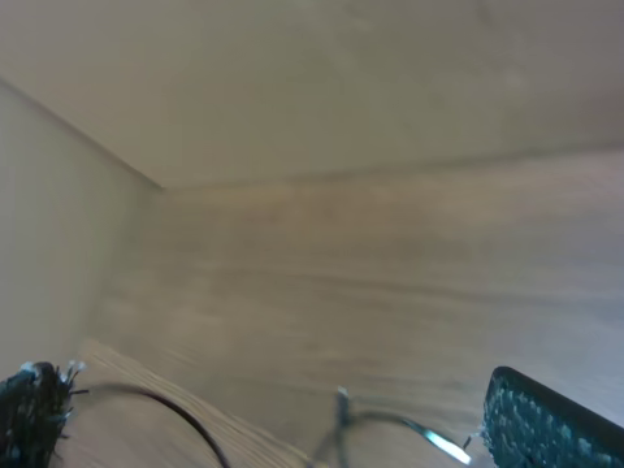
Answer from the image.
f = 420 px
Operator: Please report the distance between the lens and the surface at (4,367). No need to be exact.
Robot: around 83 cm
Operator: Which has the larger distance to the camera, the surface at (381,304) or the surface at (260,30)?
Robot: the surface at (381,304)
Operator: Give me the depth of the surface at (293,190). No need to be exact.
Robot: around 70 cm
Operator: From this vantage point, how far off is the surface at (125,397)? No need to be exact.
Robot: around 72 cm
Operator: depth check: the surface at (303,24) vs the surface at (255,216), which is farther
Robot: the surface at (255,216)
